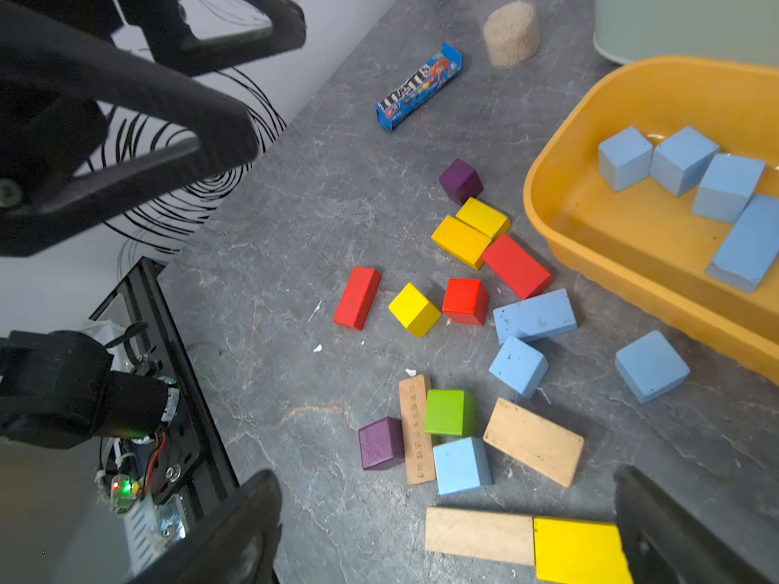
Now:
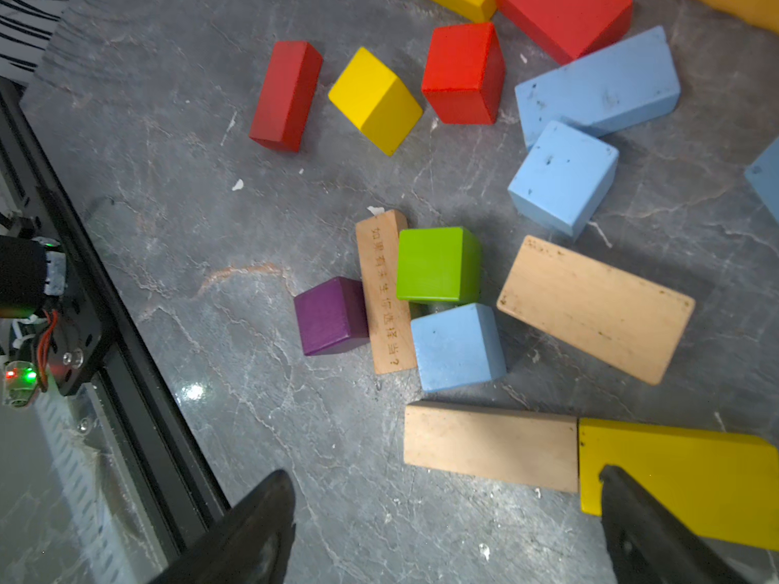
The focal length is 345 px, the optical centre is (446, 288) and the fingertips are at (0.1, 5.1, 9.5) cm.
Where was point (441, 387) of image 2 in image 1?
[450, 493]
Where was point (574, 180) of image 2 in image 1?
[522, 368]
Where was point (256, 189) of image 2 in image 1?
[330, 352]
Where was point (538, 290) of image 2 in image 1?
[505, 430]
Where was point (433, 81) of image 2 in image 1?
[447, 307]
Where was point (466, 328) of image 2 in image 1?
[466, 453]
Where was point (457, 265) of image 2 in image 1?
[460, 412]
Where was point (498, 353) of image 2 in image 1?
[486, 470]
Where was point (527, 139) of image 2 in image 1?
[500, 340]
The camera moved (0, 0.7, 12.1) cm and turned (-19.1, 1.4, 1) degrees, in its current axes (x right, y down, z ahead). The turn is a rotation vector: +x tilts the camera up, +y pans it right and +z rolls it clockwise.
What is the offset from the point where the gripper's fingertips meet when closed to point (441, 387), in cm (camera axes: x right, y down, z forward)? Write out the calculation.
In image 1: (450, 493)
Lens distortion: small, but non-square pixels can throw off triangulation
Depth ≈ 13.8 cm
Right of the camera ≈ -0.2 cm
Down from the camera ≈ 3.7 cm
From the fingertips = (right, down, depth) − fingertips = (-0.2, 3.7, 13.8) − (0.1, 5.1, 9.5) = (-0.3, -1.4, 4.3) cm
Between the fingers? no
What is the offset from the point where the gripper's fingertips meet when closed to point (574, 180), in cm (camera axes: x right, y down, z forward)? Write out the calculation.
In image 1: (522, 368)
Lens distortion: small, but non-square pixels can throw off triangulation
Depth ≈ 12.8 cm
Right of the camera ≈ 4.8 cm
Down from the camera ≈ -3.7 cm
From the fingertips = (right, down, depth) − fingertips = (4.8, -3.7, 12.8) − (0.1, 5.1, 9.5) = (4.7, -8.8, 3.3) cm
Between the fingers? no
